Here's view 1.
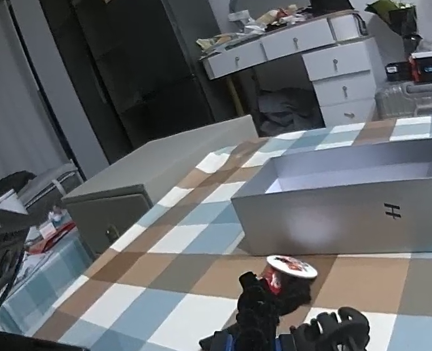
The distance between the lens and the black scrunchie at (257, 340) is 10.8 cm.
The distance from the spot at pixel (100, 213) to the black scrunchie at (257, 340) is 71.6 cm.
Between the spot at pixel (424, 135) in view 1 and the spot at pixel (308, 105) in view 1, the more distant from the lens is the spot at pixel (308, 105) in view 1.
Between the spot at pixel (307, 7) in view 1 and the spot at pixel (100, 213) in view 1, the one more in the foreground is the spot at pixel (100, 213) in view 1.
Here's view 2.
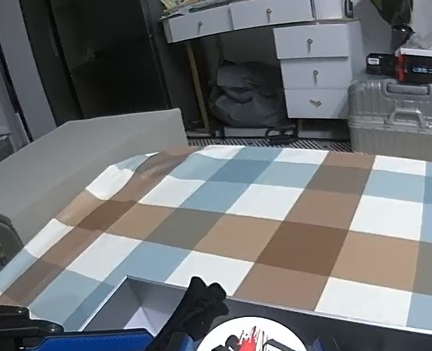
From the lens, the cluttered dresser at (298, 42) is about 149.5 cm away.
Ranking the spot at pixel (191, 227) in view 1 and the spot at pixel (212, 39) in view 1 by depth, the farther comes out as the spot at pixel (212, 39) in view 1.
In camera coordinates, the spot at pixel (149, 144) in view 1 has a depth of 104.6 cm.
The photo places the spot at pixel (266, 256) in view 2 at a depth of 28.2 cm.
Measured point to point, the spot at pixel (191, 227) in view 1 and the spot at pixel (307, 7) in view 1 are 180.0 cm apart.
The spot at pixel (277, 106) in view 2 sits 183.7 cm from the camera.
